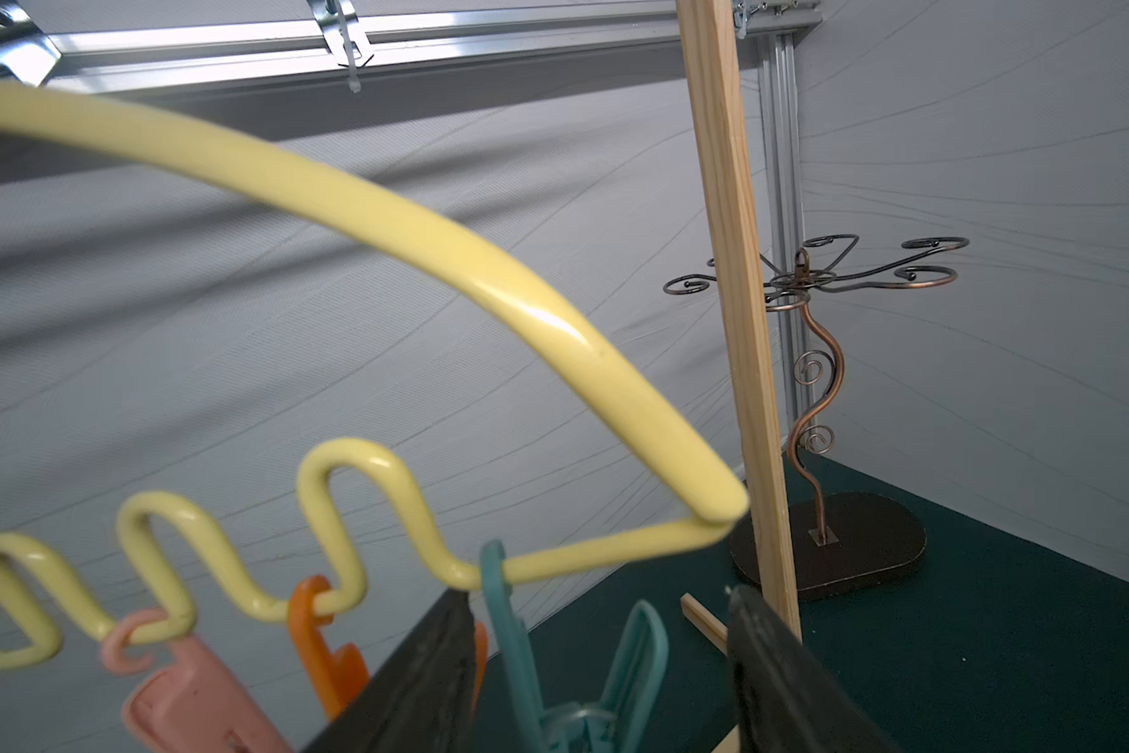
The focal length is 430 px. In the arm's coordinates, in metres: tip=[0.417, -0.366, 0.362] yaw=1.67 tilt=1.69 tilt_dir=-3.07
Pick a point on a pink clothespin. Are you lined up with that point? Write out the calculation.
Pink clothespin: at (192, 715)
Going straight down, the gripper lands at: (603, 609)
Offset right in the image ≈ -0.118 m
Offset up in the image ≈ 0.006 m, after correcting for the viewing angle (in raw pixels, the point is below the landing spot)
Image right, in the arm's axes = (cos(yaw), sin(yaw)) = (cos(1.67), sin(1.67)) = (-0.099, 0.995)
Image up, in the arm's axes = (-sin(yaw), cos(yaw)) = (-0.995, -0.099)
Move = offset right × image right + offset up × image up = -0.118 × (-0.099, 0.995) + 0.006 × (-0.995, -0.099) = (0.006, -0.118) m
Goal = tip + move = (0.417, -0.366) + (0.006, -0.118) = (0.423, -0.484) m
Length of the move = √(0.006² + (-0.118)²) = 0.118 m
Lined up (within 0.02 m)? 0.118 ≥ 0.02, so no
